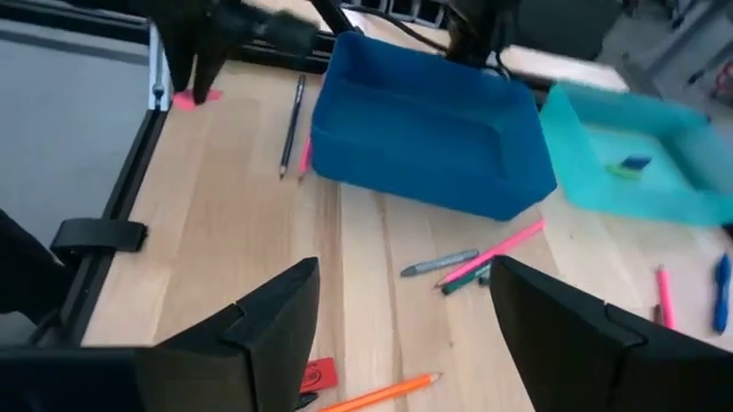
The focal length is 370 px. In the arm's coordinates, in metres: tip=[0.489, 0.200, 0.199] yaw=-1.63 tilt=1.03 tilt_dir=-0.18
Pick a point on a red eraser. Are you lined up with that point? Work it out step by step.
Red eraser: at (317, 374)
Where the gripper would land if lowered vertically: (325, 402)
Error right in the picture ~ -0.007 m
Error up in the picture ~ 0.017 m
Picture right, in the arm's axes = (cos(yaw), sin(yaw)) = (cos(-1.63), sin(-1.63)) = (-0.059, -0.998)
Picture up, in the arm's axes = (-sin(yaw), cos(yaw)) = (0.998, -0.059)
Move = error right * picture right + error up * picture up = -0.007 * (-0.059, -0.998) + 0.017 * (0.998, -0.059) = (0.017, 0.006) m
Goal = tip + move = (0.489, 0.200) + (0.017, 0.006) = (0.506, 0.206) m
Distance to move = sqrt(0.017**2 + 0.006**2) = 0.018 m
Lined up (within 0.02 m)? 0.018 < 0.02, so yes
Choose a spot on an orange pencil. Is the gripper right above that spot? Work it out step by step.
Orange pencil: at (378, 394)
Where the gripper would land if lowered vertically: (325, 402)
Error right in the picture ~ 0.040 m
Error up in the picture ~ 0.006 m
Picture right, in the arm's axes = (cos(yaw), sin(yaw)) = (cos(-1.63), sin(-1.63)) = (-0.059, -0.998)
Picture up, in the arm's axes = (-sin(yaw), cos(yaw)) = (0.998, -0.059)
Move = error right * picture right + error up * picture up = 0.040 * (-0.059, -0.998) + 0.006 * (0.998, -0.059) = (0.004, -0.040) m
Goal = tip + move = (0.489, 0.200) + (0.004, -0.040) = (0.493, 0.160) m
Distance to move = sqrt(0.004**2 + (-0.040)**2) = 0.040 m
Lined up (within 0.02 m)? 0.040 >= 0.02, so no
